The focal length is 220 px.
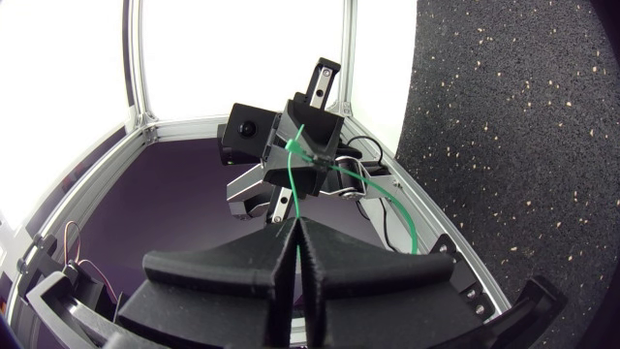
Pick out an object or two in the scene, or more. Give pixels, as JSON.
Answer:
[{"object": "black speckled mat", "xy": [513, 127]}, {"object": "green cable tie", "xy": [293, 184]}]

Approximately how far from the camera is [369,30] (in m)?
0.530

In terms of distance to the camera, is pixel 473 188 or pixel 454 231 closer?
pixel 473 188

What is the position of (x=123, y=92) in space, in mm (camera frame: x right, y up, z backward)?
(-621, 248, -555)

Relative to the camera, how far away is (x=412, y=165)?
0.402 metres

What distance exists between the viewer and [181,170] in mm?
1511

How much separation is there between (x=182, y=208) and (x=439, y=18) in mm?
1625

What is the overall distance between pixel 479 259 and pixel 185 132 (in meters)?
0.879

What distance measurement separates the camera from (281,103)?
0.757 meters

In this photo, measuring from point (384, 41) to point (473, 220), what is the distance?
45.4 centimetres

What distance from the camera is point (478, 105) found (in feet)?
0.733

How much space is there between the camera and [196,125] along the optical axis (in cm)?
71.5

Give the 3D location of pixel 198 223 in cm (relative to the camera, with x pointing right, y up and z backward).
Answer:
(-69.5, -40.6, -133.6)

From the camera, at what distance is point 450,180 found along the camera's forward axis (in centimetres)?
29.2

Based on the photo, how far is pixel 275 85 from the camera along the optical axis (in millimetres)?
724

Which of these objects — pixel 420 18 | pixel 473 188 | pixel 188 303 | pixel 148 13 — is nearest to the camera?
pixel 188 303

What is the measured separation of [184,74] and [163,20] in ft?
0.749

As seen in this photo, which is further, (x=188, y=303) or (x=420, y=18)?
(x=420, y=18)
